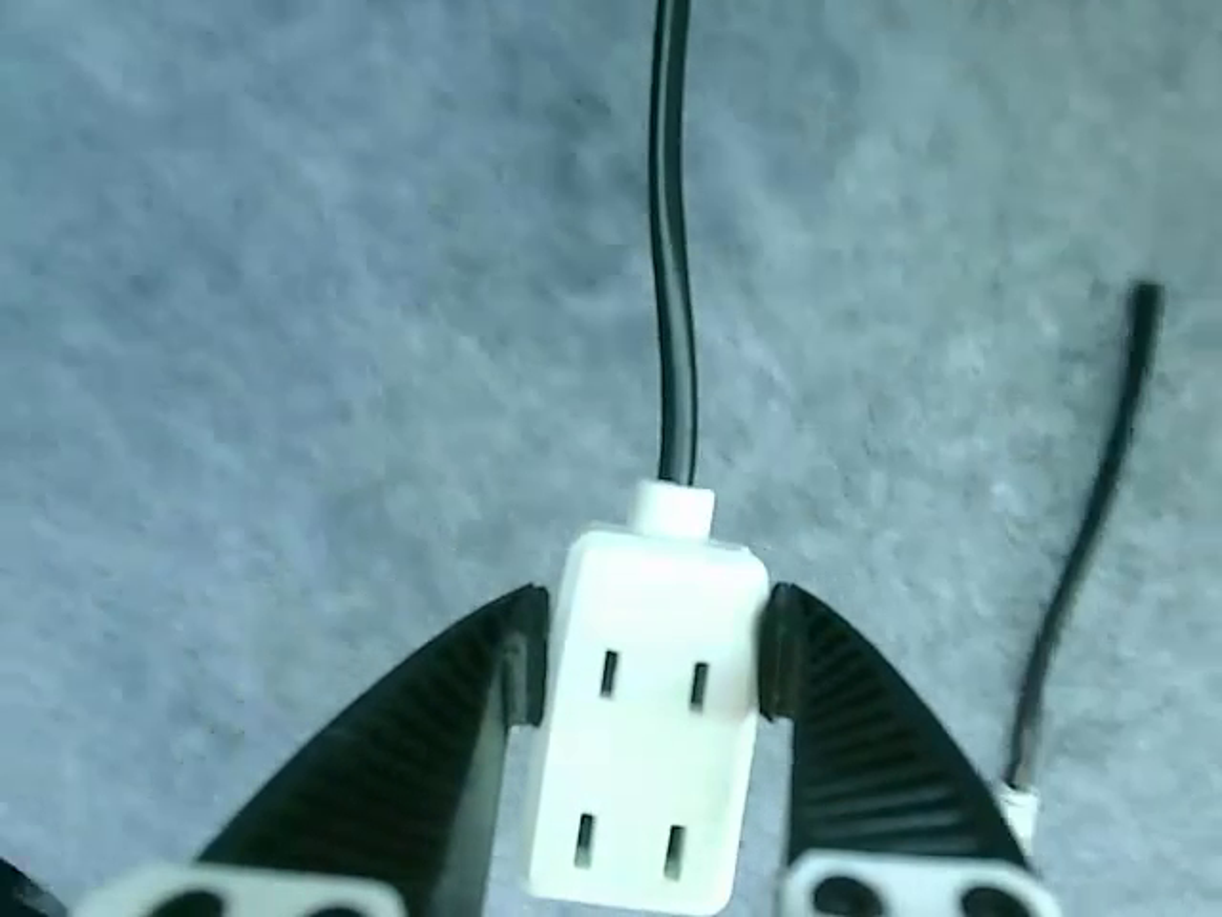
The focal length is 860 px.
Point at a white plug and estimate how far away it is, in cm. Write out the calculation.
Location: (652, 717)
Opposite edges: (549, 681), (756, 713)
Apparent span = sqrt((756 - 549)^2 + (713 - 681)^2) = 209 px
Actual span: about 2.9 cm
Depth = focal length * actual span / apparent span = 860 * 2.9 / 209 = 11.9 cm
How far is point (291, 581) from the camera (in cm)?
19.6
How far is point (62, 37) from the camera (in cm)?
15.1
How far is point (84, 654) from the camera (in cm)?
20.7
